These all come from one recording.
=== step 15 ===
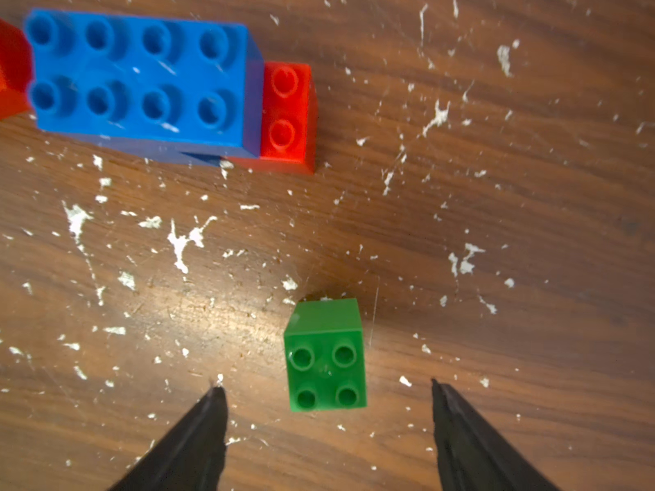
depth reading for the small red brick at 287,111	10 cm
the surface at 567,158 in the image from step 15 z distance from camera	13 cm
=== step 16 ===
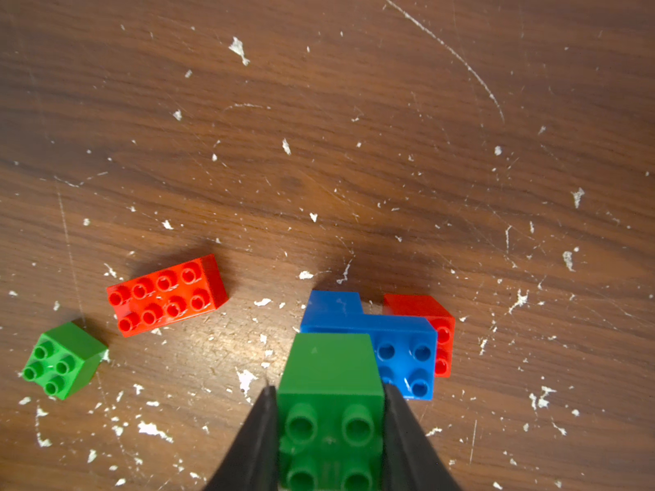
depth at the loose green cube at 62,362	17 cm
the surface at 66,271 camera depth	19 cm
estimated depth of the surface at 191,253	18 cm
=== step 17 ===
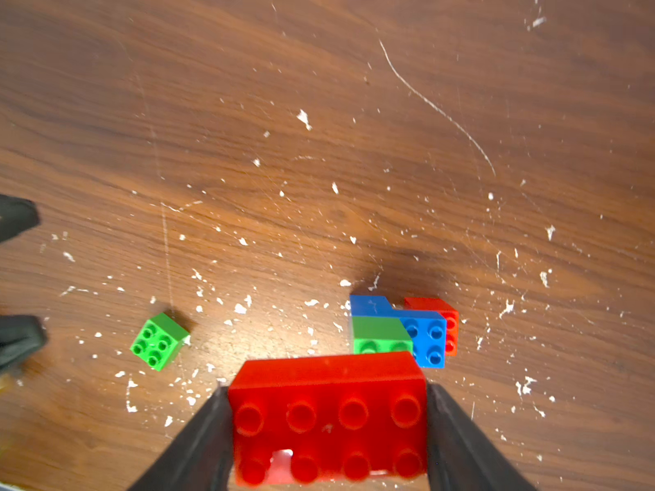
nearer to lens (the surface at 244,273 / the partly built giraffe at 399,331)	The partly built giraffe at 399,331
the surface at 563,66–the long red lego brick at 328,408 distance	30 cm
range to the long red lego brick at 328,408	8 cm
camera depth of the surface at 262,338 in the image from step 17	25 cm
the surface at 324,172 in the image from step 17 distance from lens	24 cm
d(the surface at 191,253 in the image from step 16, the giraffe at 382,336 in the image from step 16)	13 cm
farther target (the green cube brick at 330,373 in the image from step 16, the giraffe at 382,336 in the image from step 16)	The giraffe
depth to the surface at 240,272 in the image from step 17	25 cm
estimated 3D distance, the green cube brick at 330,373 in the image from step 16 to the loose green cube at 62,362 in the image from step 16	19 cm
